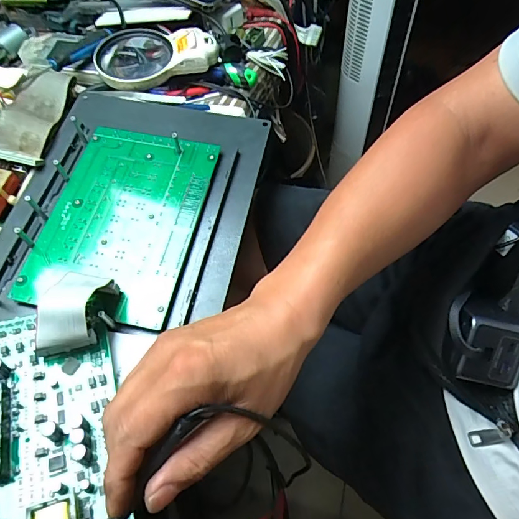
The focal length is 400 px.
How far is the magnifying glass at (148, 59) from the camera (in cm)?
49.3
